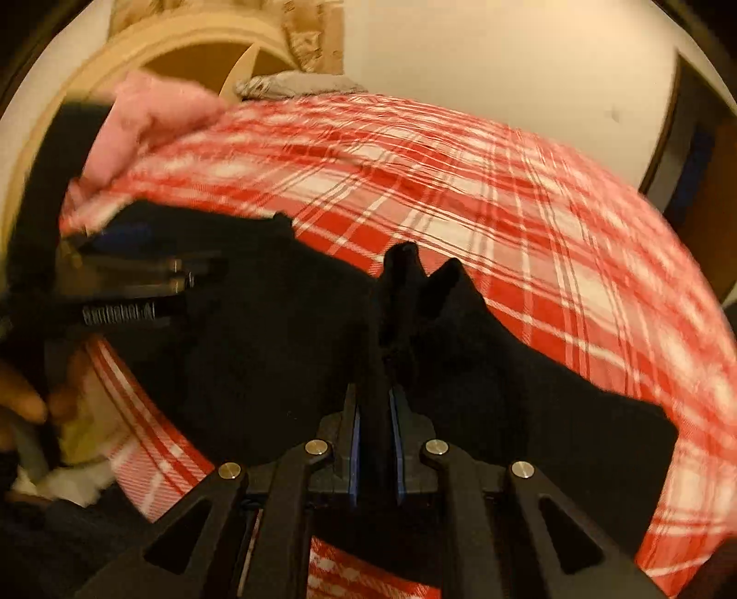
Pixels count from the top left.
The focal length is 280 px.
Taking the surface at (x=310, y=487) as the reference, the surface at (x=390, y=538) is farther away by 3.6 centimetres.
The distance from the surface at (x=390, y=538) to the surface at (x=356, y=109) is 95.5 centimetres.
The z-distance from the camera to the surface at (x=263, y=321) is 16.5 centimetres.
Of the surface at (x=449, y=460) and the surface at (x=354, y=116), the more distant from the viewpoint is the surface at (x=354, y=116).
A string stretched from the surface at (x=441, y=142) to the surface at (x=354, y=116) would measure 26.7 centimetres.
The distance between the lens and the surface at (x=441, y=142) is 50.5 centimetres.
The camera sees the surface at (x=356, y=109) at a depth of 70.1 centimetres.
